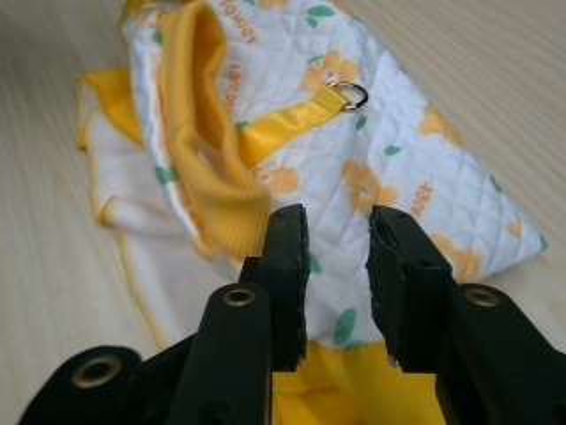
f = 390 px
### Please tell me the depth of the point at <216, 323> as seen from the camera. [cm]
6.2 cm

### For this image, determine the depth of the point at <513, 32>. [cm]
24.5 cm

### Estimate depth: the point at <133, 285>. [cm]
18.4 cm

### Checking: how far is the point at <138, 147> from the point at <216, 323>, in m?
0.177 m

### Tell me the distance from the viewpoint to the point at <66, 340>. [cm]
17.5 cm

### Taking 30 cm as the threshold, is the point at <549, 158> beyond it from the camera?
no

